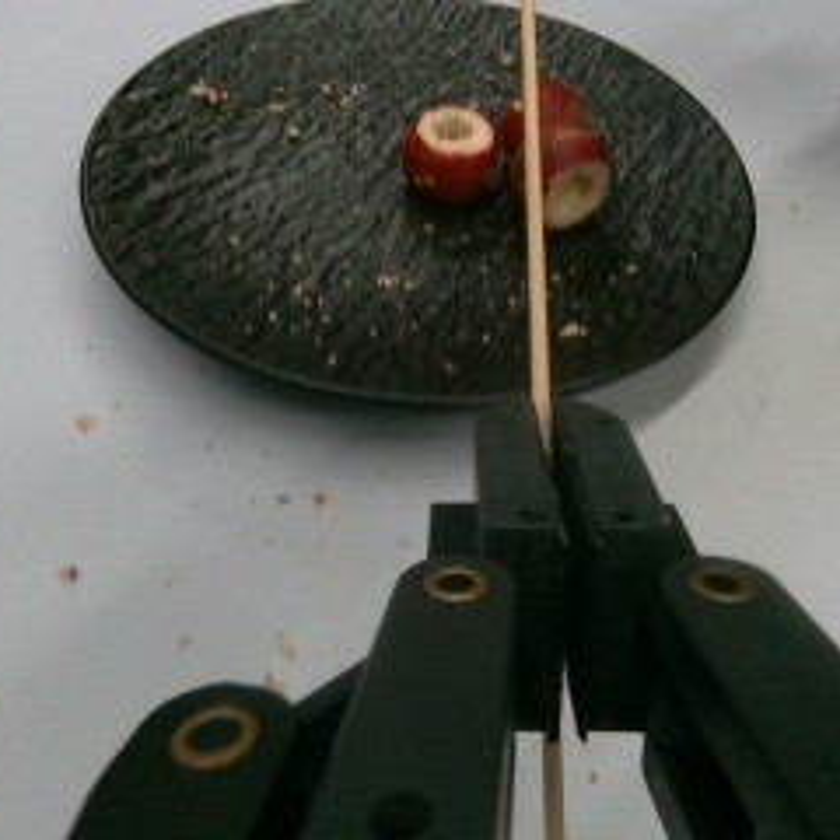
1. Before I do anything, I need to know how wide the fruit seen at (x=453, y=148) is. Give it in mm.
30 mm.
